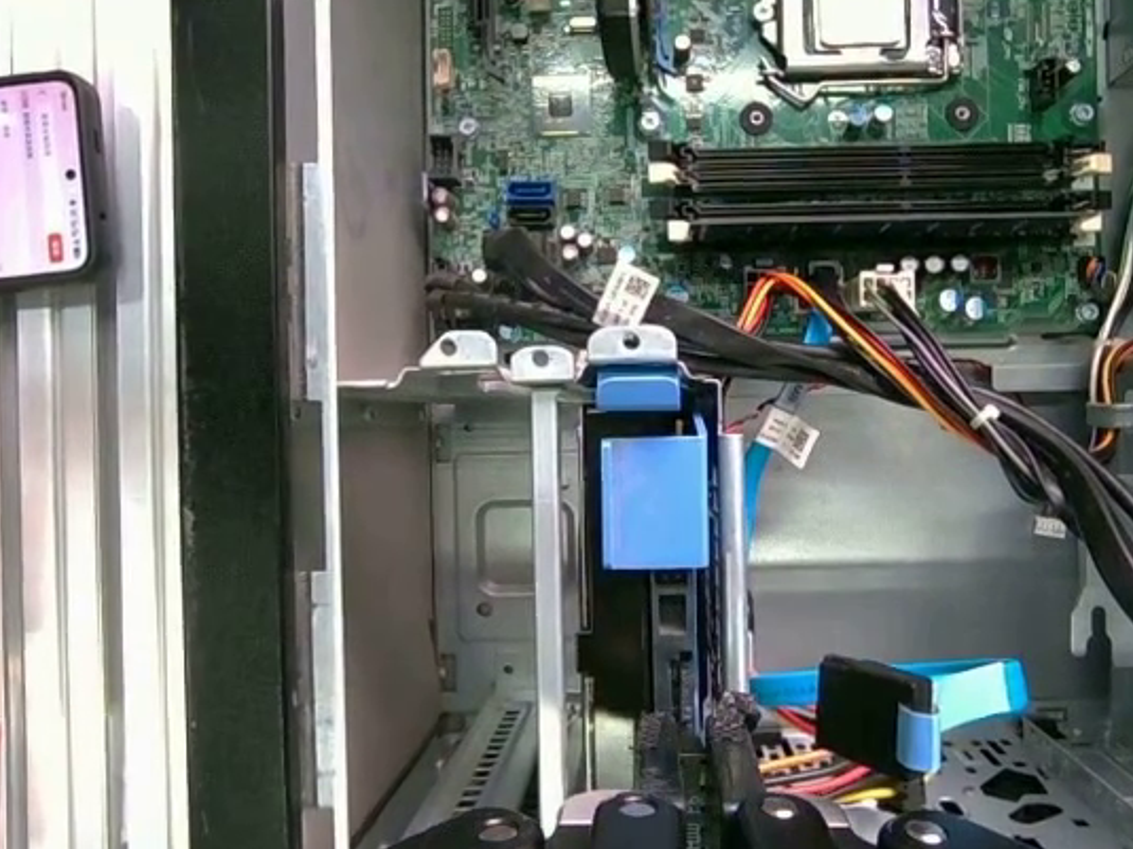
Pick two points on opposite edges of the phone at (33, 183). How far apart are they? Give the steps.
Real size ~ 7.9 cm
Edge pixels: (31, 73), (36, 283)
Size in pixels = sqrt((36 - 31)**2 + (283 - 73)**2) = 210 px
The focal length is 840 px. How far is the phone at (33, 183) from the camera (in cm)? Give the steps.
Distance from the camera = focal length * real size / size in pixels = 840 * 7.9 / 210 = 31.6 cm
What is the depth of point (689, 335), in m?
0.239
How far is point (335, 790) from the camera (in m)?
0.157
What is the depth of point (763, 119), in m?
0.303
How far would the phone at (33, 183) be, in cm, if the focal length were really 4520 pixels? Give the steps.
Distance from the camera = focal length * real size / size in pixels = 4520 * 7.9 / 210 = 170.0 cm
